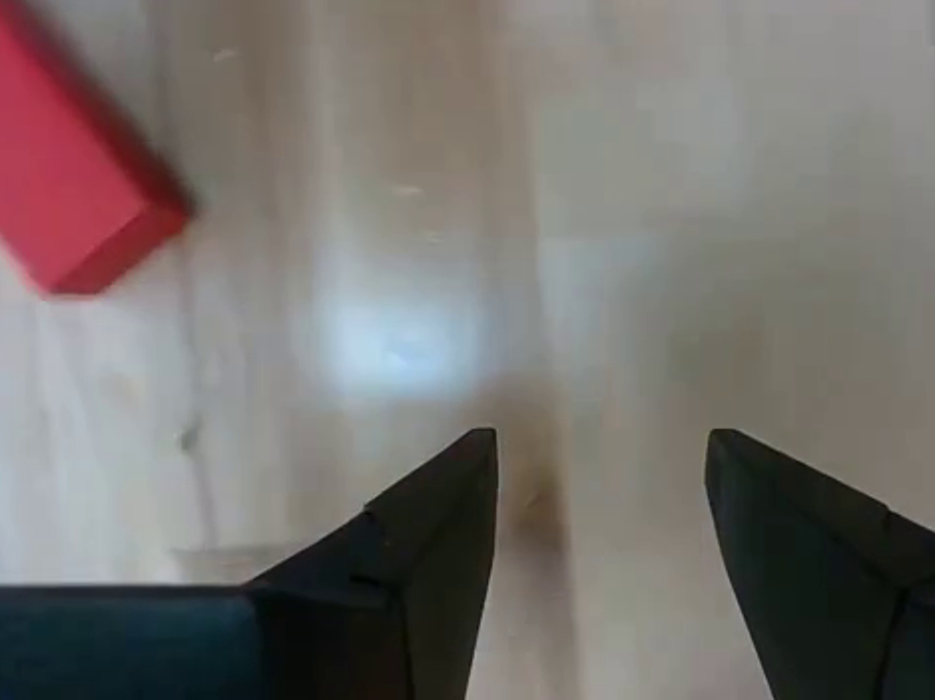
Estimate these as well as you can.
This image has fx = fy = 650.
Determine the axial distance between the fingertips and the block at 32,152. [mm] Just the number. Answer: 31
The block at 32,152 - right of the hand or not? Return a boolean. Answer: False
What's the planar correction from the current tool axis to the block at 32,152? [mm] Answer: 109 left / 49 up
